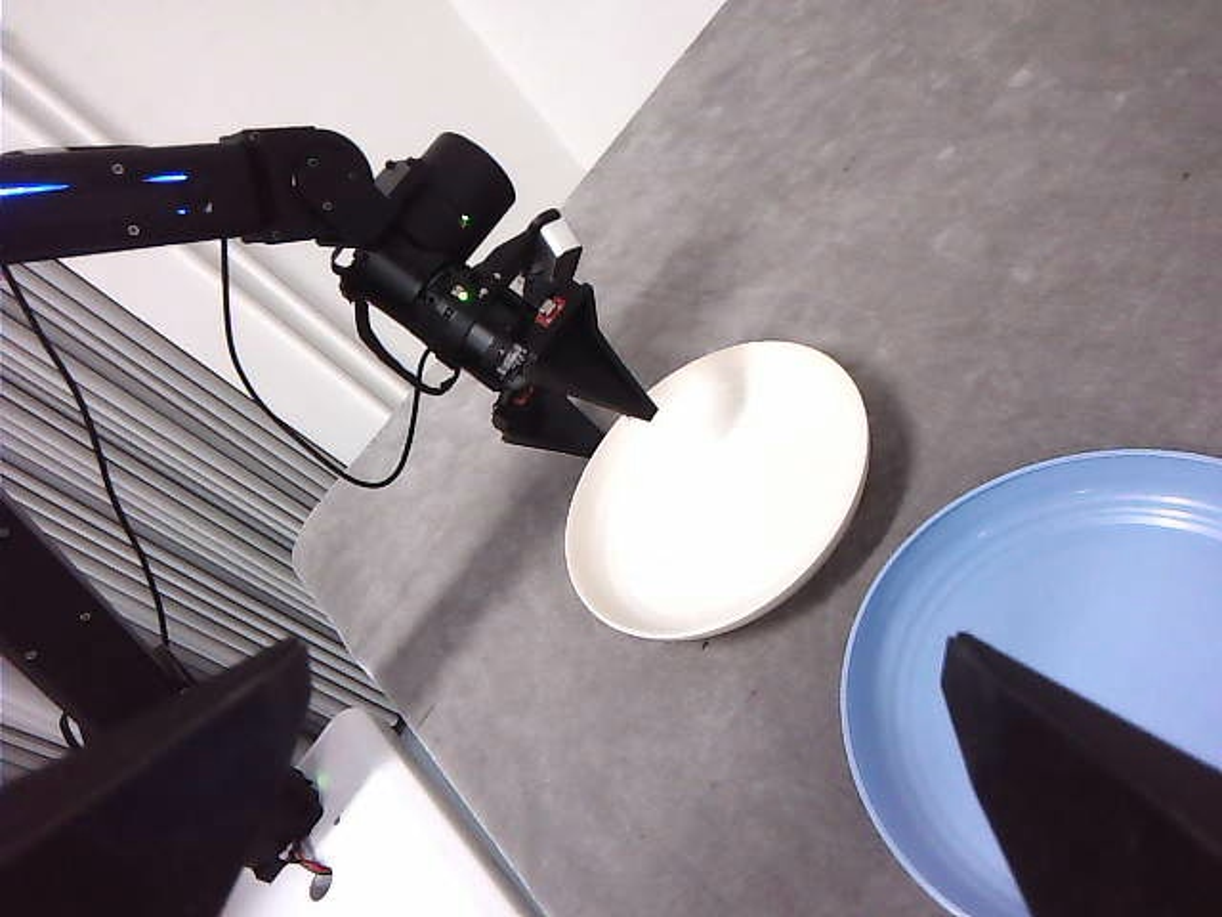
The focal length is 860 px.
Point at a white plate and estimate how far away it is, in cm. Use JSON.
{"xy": [711, 507], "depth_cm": 49.9}
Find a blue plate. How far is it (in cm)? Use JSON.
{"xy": [1079, 562], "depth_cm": 35.3}
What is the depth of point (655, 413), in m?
0.523
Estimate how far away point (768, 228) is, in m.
0.628
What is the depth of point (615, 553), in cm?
51.9
